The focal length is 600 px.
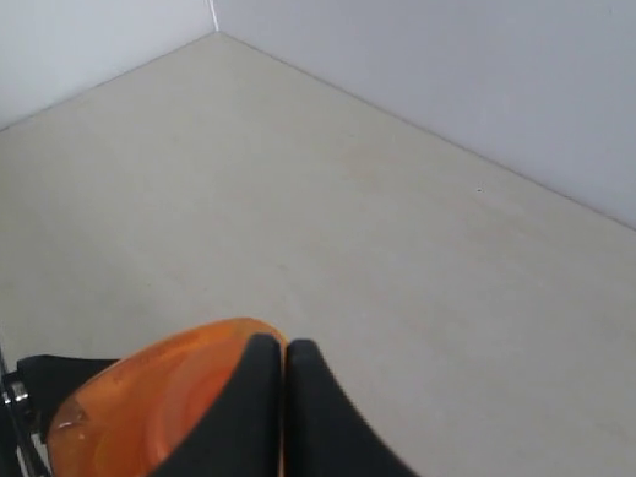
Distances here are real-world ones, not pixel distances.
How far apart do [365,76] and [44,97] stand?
1.224 ft

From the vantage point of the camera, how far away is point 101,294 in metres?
0.492

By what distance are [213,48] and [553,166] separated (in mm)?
460

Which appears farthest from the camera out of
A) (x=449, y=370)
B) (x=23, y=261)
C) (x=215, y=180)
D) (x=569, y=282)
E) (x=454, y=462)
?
(x=215, y=180)

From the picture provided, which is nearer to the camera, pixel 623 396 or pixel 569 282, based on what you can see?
pixel 623 396

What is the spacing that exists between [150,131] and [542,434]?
0.490 meters

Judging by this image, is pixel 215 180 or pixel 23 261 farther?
pixel 215 180

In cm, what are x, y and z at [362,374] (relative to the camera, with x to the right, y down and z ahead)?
(3.1, 9.5, 42.7)

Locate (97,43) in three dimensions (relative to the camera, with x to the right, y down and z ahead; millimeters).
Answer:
(-261, -231, 703)

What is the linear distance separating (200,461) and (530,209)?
0.490 m

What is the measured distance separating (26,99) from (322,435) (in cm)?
71.0

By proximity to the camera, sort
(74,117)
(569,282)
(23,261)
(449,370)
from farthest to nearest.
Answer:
(74,117) > (23,261) > (569,282) > (449,370)

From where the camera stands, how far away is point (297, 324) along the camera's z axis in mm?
460

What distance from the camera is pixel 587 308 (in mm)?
450

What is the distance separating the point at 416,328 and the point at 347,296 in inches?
2.32

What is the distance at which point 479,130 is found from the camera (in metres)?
0.581

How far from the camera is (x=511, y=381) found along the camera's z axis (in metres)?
0.414

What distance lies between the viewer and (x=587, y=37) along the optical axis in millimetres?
457

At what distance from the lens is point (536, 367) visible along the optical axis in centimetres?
42.0

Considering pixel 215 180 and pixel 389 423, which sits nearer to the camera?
pixel 389 423

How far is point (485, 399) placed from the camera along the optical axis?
0.407 meters

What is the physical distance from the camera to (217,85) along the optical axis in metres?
0.719

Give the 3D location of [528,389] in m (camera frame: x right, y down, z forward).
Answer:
(0.138, 0.099, 0.410)
